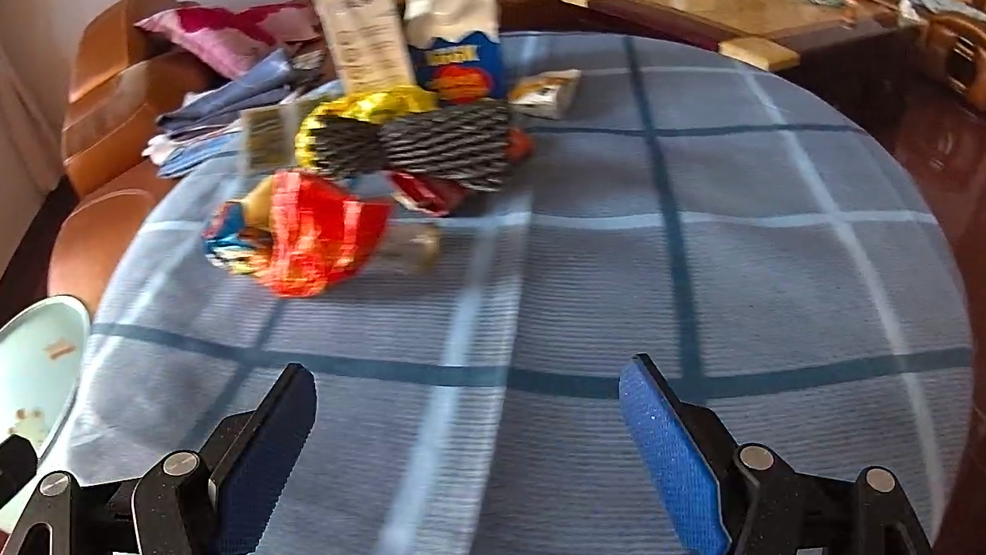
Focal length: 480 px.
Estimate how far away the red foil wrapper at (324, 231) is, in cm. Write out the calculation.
True span ≈ 5.8 cm
Endpoints: (314, 296), (333, 183)
Apparent span = √((333 − 314)² + (296 − 183)²) = 115 px
Depth = focal length × true span / apparent span = 480 × 5.8 / 115 = 24.2 cm
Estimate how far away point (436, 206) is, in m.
0.28
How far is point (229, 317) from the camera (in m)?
0.25
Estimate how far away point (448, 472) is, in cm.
16.3
